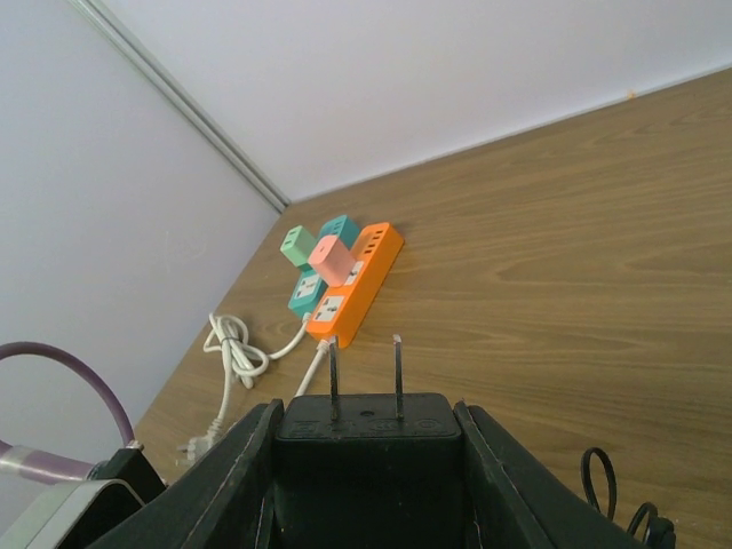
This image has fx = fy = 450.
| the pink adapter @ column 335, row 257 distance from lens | 50.1 centimeters |
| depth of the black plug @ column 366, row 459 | 8.2 centimeters |
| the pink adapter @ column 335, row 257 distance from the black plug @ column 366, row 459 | 42.4 centimeters |
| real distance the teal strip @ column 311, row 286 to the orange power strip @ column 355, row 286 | 8.2 centimeters |
